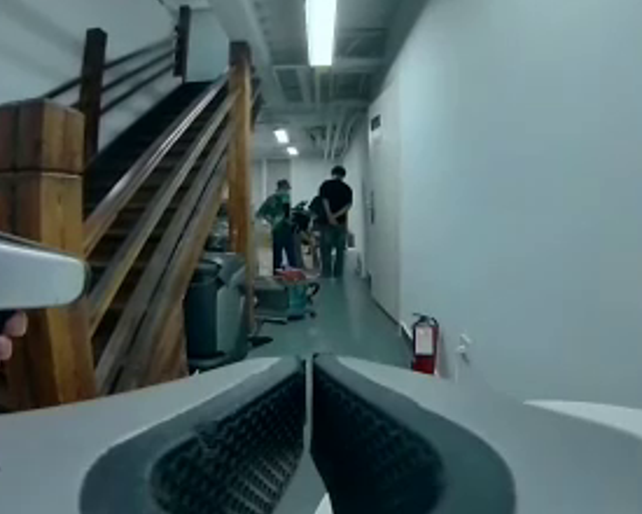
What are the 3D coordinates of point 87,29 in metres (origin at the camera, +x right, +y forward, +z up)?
(-2.188, 2.455, 2.017)

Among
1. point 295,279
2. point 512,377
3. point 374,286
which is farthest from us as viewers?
point 374,286

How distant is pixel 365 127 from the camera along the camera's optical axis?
418.7 cm

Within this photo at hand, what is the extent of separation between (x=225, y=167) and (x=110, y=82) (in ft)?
5.90

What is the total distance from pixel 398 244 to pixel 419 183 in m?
0.79

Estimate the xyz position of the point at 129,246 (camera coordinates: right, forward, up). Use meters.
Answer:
(-0.659, 1.139, 0.019)

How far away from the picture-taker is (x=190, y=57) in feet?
13.92

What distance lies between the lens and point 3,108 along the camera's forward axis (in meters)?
0.59

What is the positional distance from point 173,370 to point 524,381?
1.58 metres

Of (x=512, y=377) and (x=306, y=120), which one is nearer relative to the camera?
(x=512, y=377)

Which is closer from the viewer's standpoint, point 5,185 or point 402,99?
point 5,185

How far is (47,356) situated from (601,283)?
4.166ft

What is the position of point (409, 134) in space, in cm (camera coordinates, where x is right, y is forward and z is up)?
(63.9, 236.6, 85.4)

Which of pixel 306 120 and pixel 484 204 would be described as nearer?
pixel 484 204

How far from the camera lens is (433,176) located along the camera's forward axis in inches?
76.89

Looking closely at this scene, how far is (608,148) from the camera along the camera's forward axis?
643 millimetres

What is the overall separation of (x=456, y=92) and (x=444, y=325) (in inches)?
47.14

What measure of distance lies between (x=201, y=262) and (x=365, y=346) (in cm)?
142.7

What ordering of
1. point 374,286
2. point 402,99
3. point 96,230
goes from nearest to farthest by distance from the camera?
point 96,230 < point 402,99 < point 374,286

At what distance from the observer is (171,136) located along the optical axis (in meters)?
1.42

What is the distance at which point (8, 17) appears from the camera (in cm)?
158.7

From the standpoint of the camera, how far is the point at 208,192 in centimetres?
232.8

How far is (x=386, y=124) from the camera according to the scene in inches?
122.38
